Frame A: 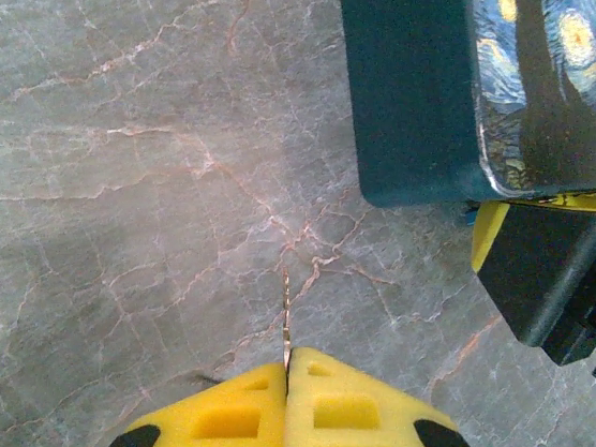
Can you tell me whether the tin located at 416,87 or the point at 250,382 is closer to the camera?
point at 250,382

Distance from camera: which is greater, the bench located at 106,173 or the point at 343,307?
point at 343,307

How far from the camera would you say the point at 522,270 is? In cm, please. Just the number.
17.0

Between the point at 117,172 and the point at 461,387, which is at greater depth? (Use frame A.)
point at 461,387

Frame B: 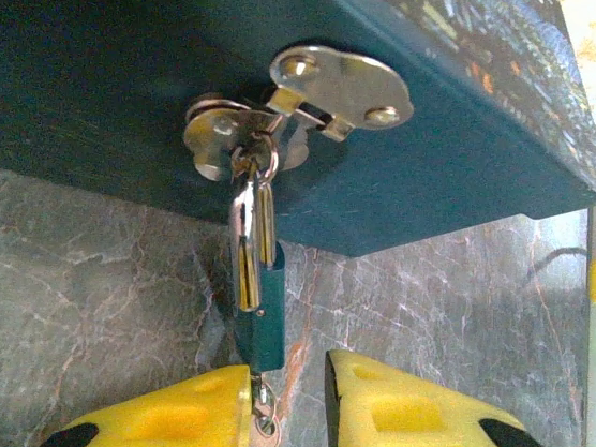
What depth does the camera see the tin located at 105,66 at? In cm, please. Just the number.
5.5

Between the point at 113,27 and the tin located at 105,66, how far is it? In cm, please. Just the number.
0.8

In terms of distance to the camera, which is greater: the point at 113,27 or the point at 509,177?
point at 509,177

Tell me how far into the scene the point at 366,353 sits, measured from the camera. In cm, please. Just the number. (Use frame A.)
20.6

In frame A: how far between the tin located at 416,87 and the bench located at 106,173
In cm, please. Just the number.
12.2

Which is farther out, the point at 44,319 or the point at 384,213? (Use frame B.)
point at 384,213

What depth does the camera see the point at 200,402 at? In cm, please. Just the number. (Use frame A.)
7.1

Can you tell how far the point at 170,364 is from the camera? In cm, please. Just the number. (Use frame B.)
9.6

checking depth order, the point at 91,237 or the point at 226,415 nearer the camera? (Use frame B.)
point at 226,415

